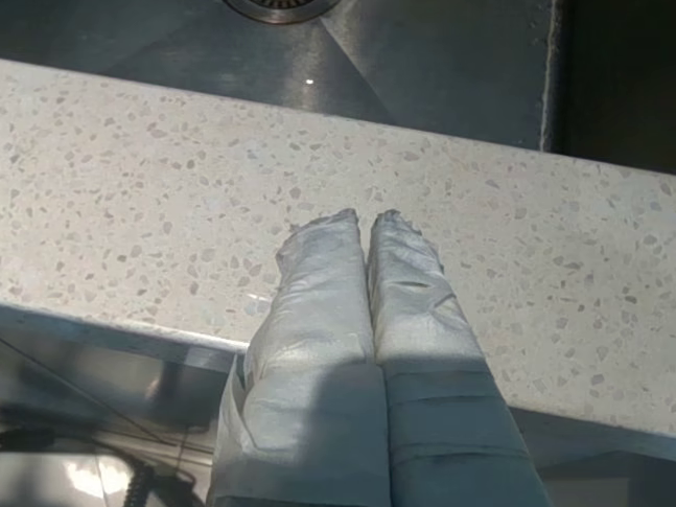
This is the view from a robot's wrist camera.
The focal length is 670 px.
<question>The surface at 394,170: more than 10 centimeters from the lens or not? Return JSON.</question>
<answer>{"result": true}</answer>
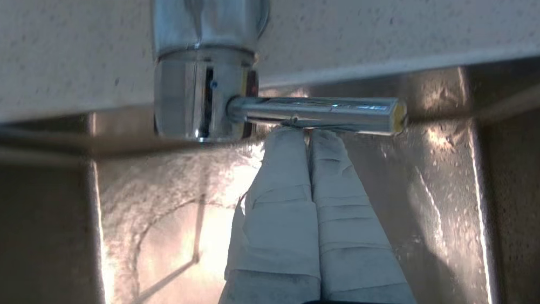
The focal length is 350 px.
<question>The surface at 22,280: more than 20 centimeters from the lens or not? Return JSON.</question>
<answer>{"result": true}</answer>
